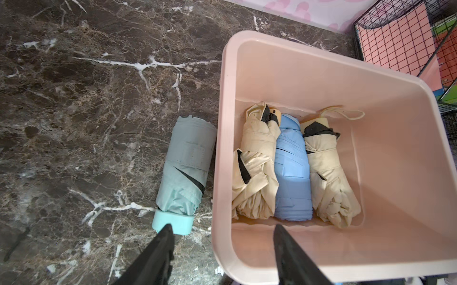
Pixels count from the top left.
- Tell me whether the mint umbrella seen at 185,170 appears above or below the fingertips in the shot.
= Above
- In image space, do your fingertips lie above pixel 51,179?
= Nope
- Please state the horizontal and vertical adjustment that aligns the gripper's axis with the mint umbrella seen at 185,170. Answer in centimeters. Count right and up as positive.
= (-5.3, -4.7)
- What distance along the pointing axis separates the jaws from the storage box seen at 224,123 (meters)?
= 0.066
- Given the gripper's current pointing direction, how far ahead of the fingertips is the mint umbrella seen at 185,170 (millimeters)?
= 122
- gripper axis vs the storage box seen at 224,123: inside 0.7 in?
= Nope
